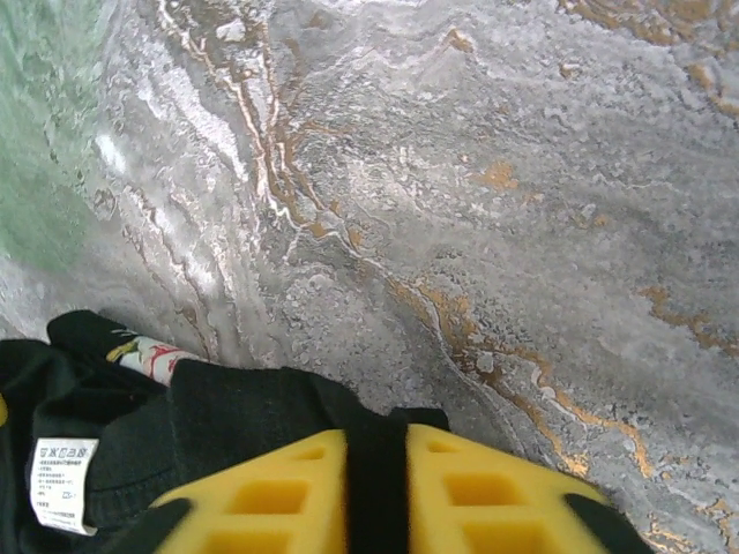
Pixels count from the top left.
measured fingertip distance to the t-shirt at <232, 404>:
4 cm.
